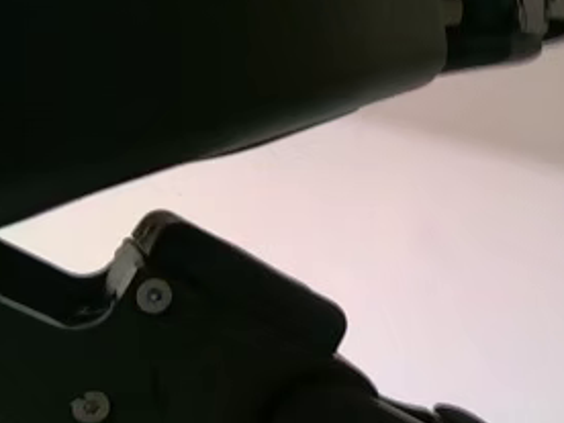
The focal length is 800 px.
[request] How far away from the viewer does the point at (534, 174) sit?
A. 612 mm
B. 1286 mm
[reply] A. 612 mm
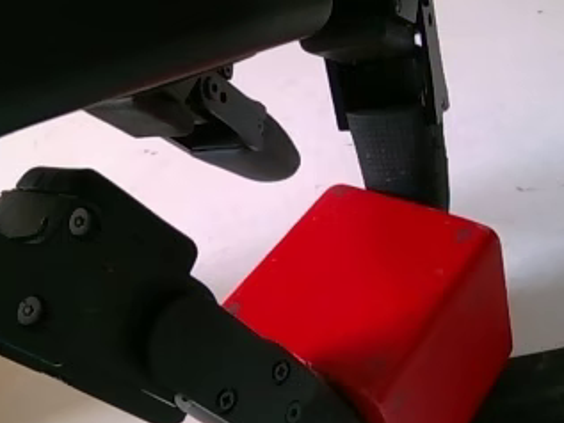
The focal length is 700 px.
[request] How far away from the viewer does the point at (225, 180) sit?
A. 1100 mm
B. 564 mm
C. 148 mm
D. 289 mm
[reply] D. 289 mm
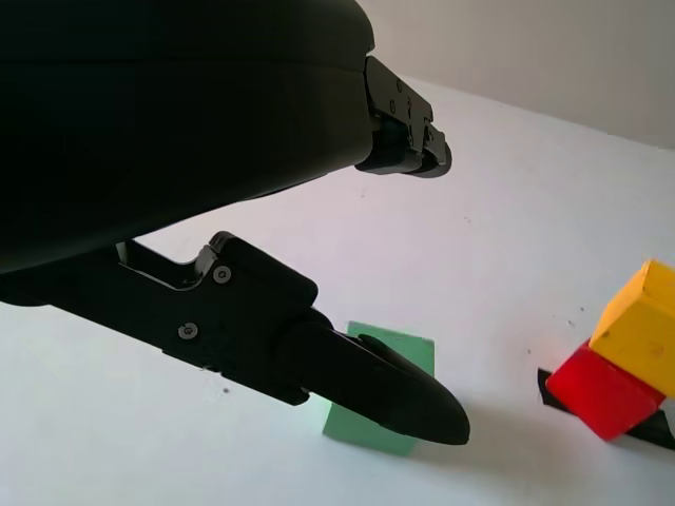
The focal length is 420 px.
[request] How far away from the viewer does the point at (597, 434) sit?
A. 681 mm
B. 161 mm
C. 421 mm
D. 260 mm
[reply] D. 260 mm
